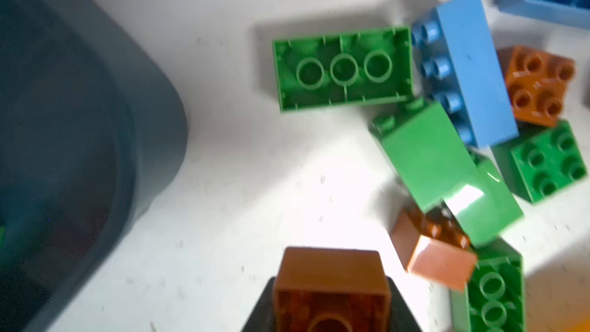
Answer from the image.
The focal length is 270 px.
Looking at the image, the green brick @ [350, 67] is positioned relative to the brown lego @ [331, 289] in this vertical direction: up.
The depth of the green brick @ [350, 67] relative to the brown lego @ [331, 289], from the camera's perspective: farther.
